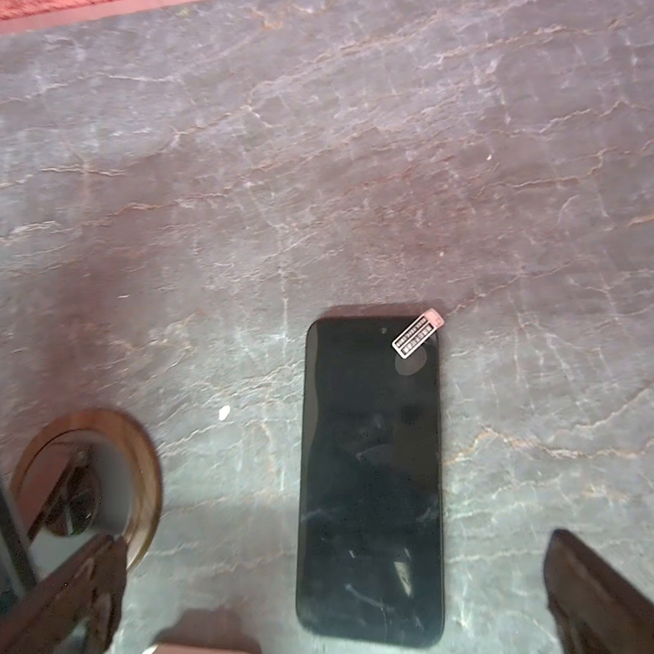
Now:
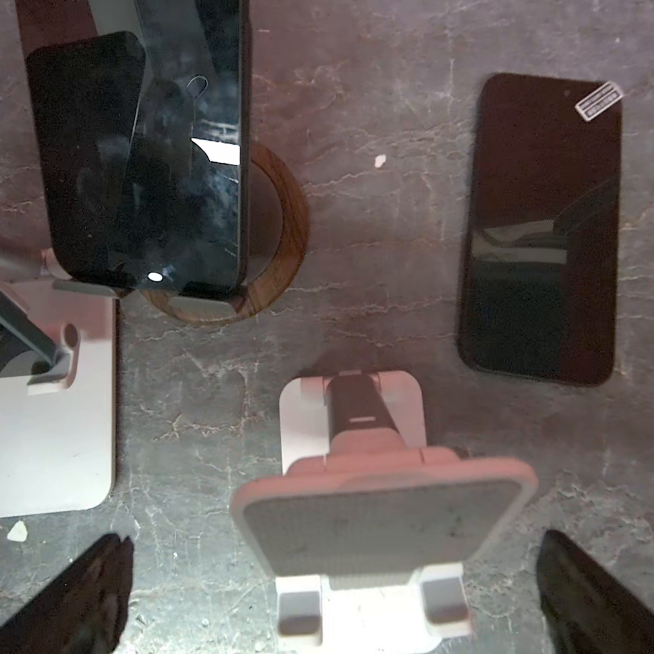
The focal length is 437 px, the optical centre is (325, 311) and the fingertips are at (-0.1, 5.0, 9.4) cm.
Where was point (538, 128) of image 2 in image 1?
[360, 370]
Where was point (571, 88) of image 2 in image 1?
[388, 325]
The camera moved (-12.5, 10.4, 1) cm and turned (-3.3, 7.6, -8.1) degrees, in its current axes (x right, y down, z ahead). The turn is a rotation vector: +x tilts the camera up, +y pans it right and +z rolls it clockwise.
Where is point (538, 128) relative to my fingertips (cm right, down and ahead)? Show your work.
In image 1: (360, 370)
Lens distortion: small
With the camera's turn undone = (360, 370) rotated by (3.3, -7.6, 8.1) degrees = (295, 345)
Parallax in x = 295 − 538 = -243 px
Pixels from centre = 295 − 325 = -30 px
Depth = (focal length × move right − pixels from centre × move ahead) ÷ parallax = (437 × (-12.5) − (-30) × 1) ÷ (-243) = (-5462.5 − (-30)) ÷ (-243) = -5432.5 ÷ (-243) = 22.4 cm
Right of the camera ≈ 10.9 cm
Down from the camera ≈ -8.8 cm
Offset = (right, down, depth) − fingertips = (10.9, -8.8, 22.4) − (-0.1, 5.0, 9.4) = (11.0, -13.8, 13.0) cm
Is that point where the fingertips would close? no
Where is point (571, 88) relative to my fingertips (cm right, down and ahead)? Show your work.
In image 1: (388, 325)
Lens distortion: small
With the camera's turn undone = (388, 325) rotated by (3.3, -7.6, 8.1) degrees = (329, 304)
Parallax in x = 329 − 571 = -242 px
Pixels from centre = 329 − 325 = 4 px
Depth = (focal length × move right − pixels from centre × move ahead) ÷ parallax = (437 × (-12.5) − 4 × 1) ÷ (-242) = (-5462.5 − 4) ÷ (-242) = -5466.5 ÷ (-242) = 22.6 cm
Right of the camera ≈ 12.8 cm
Down from the camera ≈ -10.8 cm
Offset = (right, down, depth) − fingertips = (12.8, -10.8, 22.6) − (-0.1, 5.0, 9.4) = (12.9, -15.8, 13.2) cm
Is that point where the fingertips would close? no
